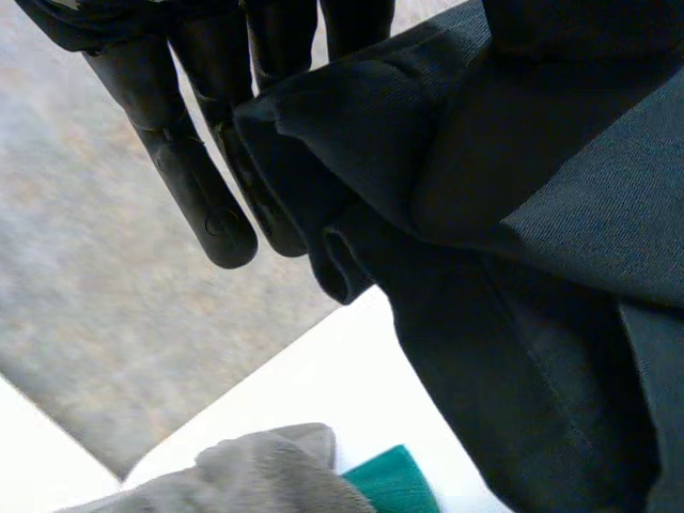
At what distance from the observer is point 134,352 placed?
634mm

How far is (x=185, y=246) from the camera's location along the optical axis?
24.88 inches

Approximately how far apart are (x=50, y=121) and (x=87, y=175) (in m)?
0.077

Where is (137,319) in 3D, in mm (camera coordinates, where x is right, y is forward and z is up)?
(-309, 627, -89)

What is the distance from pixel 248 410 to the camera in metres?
0.618

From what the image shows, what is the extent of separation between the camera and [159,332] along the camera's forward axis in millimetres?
643

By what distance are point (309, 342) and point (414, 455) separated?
0.328m

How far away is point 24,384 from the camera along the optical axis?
1.928 ft

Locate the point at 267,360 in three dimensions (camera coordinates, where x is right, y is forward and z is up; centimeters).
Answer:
(-12.8, 71.6, -17.2)

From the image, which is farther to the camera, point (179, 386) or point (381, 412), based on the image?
point (179, 386)

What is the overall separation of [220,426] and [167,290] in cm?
22.0

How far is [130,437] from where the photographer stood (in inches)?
25.83

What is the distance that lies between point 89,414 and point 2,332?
0.550 ft

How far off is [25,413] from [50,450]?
6.5 cm

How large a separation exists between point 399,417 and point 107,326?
44.4 centimetres

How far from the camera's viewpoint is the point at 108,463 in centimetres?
65.1

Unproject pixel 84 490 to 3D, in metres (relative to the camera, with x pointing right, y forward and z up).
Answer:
(-0.374, 0.603, -0.334)

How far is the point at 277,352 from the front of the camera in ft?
2.357

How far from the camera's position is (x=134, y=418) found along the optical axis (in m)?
0.653
